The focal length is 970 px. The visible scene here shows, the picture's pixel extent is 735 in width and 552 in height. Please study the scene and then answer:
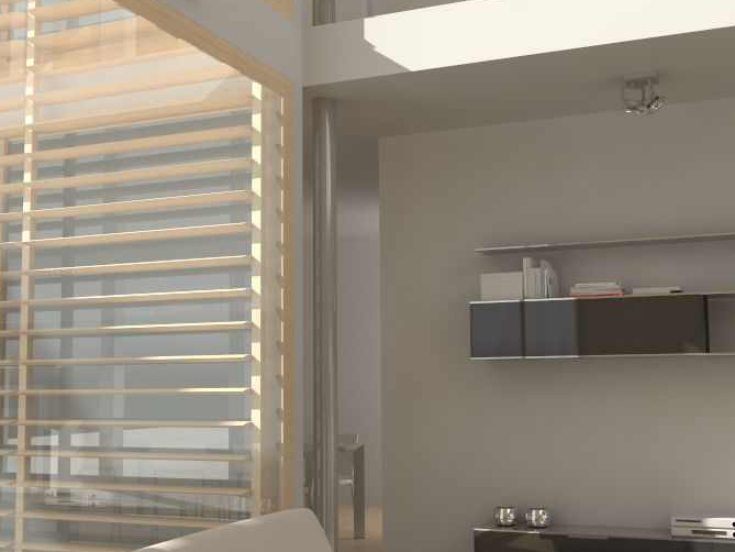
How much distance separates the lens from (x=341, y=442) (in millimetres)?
8159

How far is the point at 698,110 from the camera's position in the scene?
17.0 ft

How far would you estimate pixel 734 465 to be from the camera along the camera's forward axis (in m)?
4.92

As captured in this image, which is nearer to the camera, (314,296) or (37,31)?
(37,31)

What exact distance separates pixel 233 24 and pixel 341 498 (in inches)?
257

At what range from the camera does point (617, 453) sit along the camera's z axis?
5.16m

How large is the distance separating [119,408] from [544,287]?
2.53m

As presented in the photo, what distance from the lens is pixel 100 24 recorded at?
136 inches

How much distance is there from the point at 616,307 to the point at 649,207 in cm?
65

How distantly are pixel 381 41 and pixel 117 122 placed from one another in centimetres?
166

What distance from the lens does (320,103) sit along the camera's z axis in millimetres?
5042

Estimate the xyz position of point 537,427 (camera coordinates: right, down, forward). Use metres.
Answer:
(0.94, 0.83, 5.34)

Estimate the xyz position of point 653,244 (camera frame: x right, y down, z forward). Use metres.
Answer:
(1.52, -0.17, 5.18)

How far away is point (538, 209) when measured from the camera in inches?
215

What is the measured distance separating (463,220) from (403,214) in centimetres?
37

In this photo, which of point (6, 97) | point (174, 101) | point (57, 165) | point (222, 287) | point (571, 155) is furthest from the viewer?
point (571, 155)

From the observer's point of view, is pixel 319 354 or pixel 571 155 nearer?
pixel 319 354

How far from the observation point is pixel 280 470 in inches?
176

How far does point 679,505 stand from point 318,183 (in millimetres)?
2501

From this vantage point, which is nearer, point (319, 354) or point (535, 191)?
point (319, 354)

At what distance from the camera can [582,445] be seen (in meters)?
5.23

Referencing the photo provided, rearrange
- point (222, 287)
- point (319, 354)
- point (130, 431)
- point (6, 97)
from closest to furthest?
1. point (6, 97)
2. point (130, 431)
3. point (222, 287)
4. point (319, 354)

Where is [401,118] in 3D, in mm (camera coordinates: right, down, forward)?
(190, -881, 5461)
